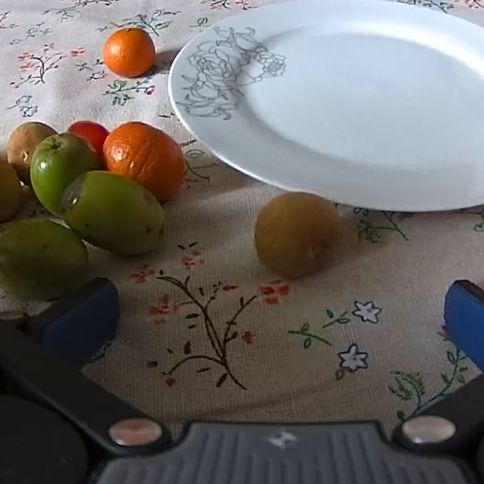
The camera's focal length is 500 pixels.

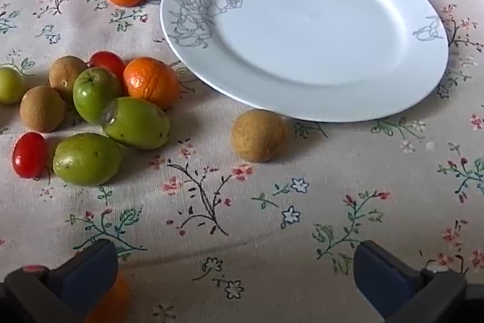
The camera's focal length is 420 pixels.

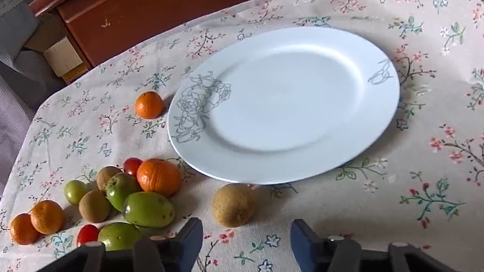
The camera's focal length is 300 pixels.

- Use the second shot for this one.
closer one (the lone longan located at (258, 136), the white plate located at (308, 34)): The lone longan
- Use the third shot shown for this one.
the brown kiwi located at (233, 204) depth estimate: 18 cm
